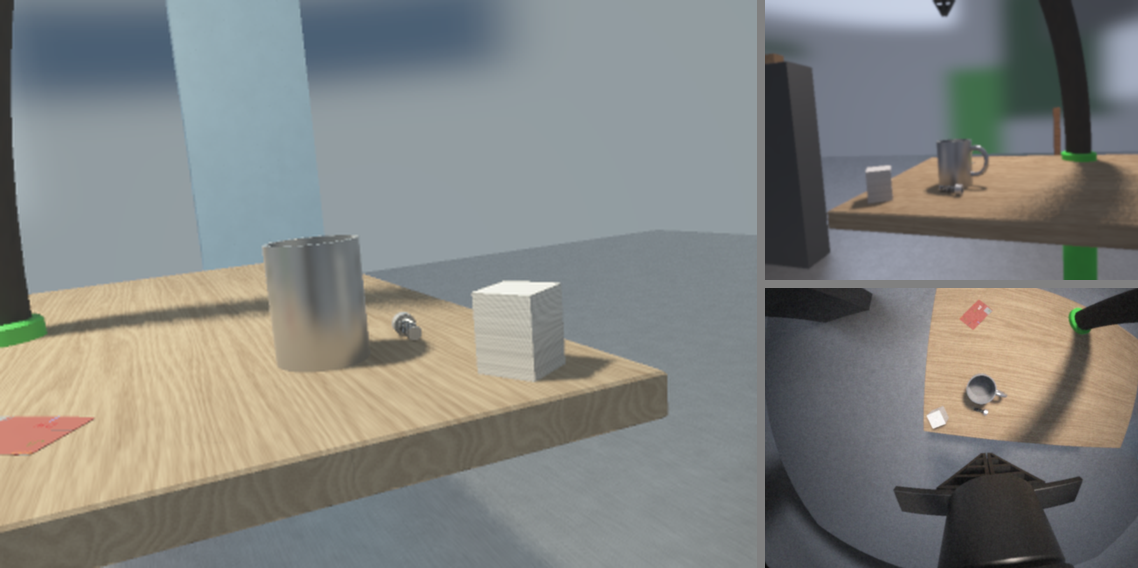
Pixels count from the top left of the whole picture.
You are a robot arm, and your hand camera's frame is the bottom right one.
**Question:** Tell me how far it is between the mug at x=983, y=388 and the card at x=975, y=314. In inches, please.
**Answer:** 8.7in

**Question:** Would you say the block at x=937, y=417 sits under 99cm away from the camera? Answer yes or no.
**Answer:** Yes

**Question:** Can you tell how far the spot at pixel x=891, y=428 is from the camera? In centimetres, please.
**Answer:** 124.8cm

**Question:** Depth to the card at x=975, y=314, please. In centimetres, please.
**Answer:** 35.5cm

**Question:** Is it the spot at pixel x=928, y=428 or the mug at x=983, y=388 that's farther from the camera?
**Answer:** The spot at pixel x=928, y=428

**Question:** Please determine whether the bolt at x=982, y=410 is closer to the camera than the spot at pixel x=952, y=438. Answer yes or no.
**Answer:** Yes

